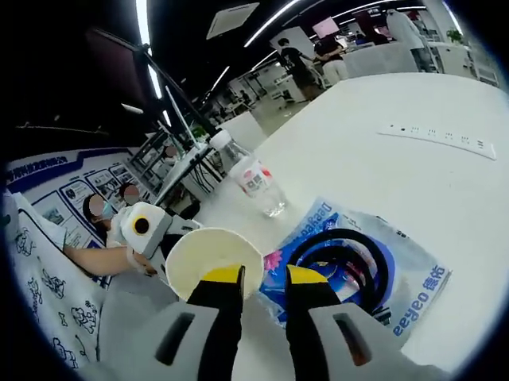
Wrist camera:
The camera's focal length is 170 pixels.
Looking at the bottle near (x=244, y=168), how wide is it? about 4.7 centimetres
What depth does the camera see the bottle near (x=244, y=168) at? about 25.0 centimetres
